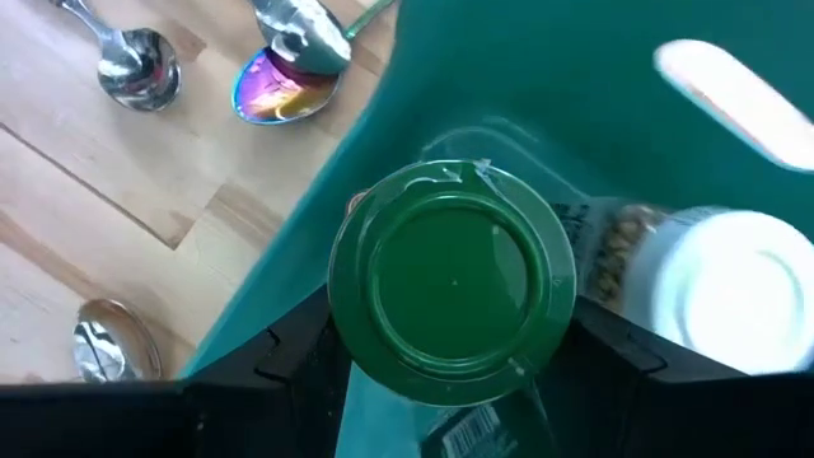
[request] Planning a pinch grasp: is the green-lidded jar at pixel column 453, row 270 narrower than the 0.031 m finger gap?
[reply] No
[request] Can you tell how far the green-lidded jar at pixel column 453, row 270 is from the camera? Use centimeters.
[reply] Around 7.6 cm
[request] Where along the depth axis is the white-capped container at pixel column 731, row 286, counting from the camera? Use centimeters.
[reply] Around 9.9 cm
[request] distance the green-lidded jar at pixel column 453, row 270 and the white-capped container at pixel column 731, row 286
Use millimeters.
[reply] Around 74 mm
